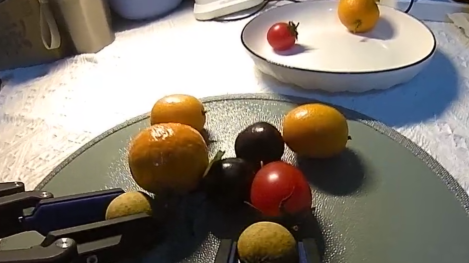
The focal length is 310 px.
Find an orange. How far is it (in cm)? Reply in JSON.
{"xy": [358, 12], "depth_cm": 27.2}
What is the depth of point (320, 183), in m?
0.169
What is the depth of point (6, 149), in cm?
24.0
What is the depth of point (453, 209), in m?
0.144
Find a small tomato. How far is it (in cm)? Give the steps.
Position in the image: (282, 36)
Endpoints: (266, 36), (297, 36)
Span in the image = 297 - 266 = 31 px
Real span: about 2.9 cm
Depth = focal length * real span / span in the image = 310 * 2.9 / 31 = 29.0 cm
